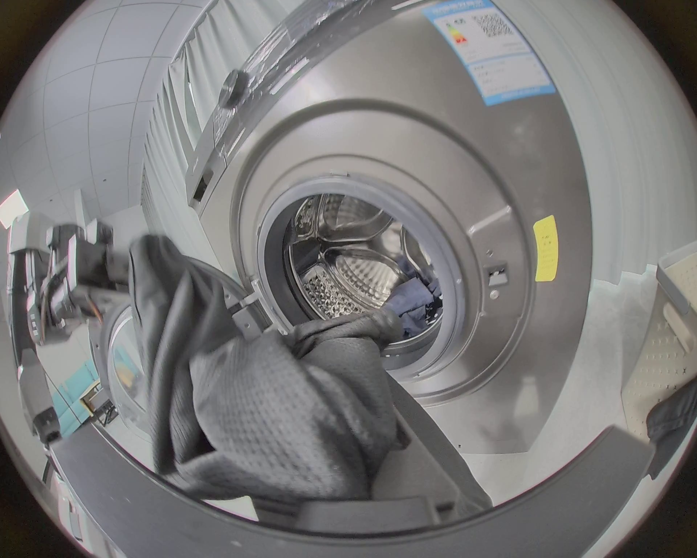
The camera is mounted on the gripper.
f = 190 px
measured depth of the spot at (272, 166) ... 21.1 centimetres
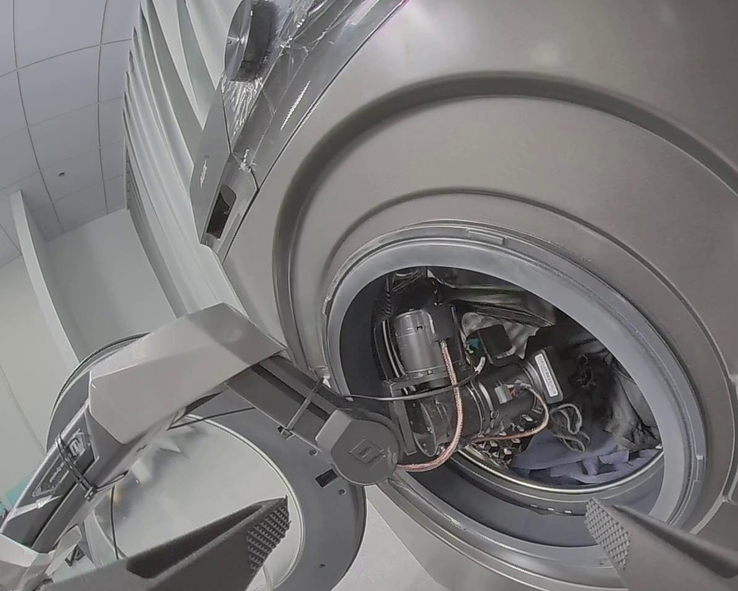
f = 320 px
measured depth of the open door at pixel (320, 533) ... 34.3 centimetres
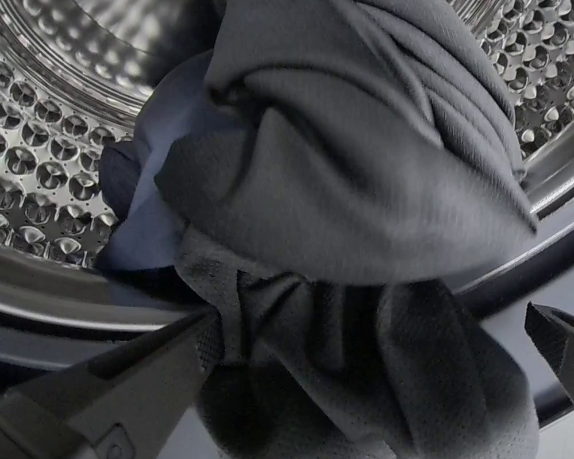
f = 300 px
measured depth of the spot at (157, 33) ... 21.4 centimetres
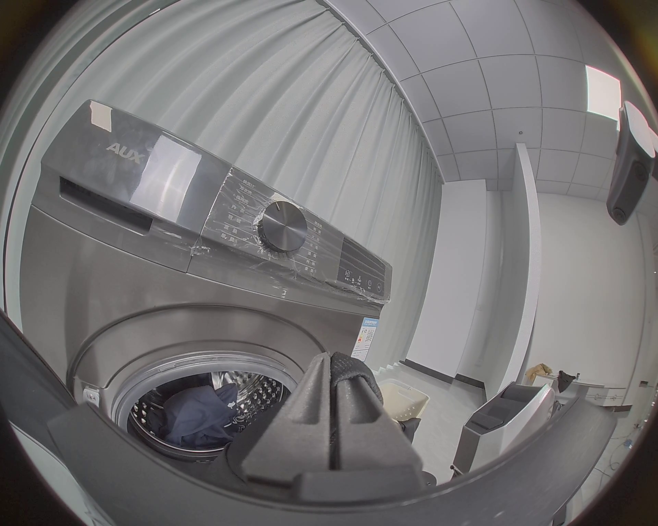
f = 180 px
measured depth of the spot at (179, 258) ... 13.6 centimetres
